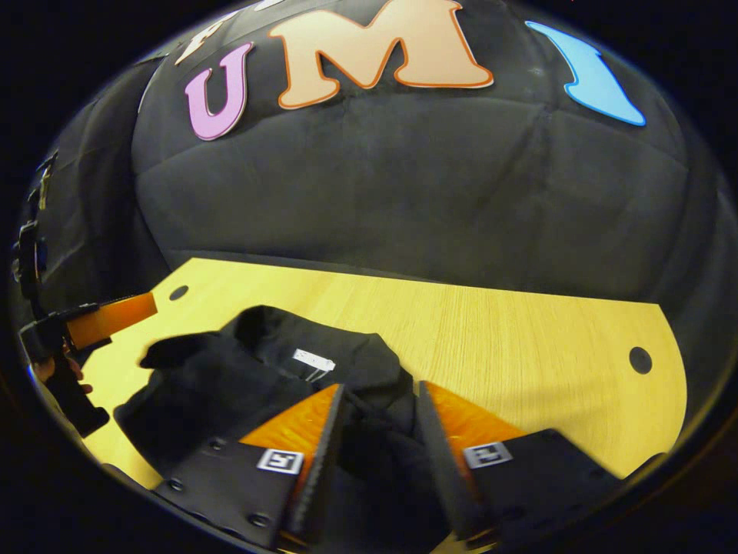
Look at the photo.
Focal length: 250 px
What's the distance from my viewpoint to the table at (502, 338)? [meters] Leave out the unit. 0.247
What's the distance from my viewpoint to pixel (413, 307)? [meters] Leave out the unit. 0.313
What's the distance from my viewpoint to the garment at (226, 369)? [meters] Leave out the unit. 0.230
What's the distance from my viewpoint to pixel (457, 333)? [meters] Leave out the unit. 0.264
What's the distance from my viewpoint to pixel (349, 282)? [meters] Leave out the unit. 0.378
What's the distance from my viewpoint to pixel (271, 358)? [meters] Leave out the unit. 0.251
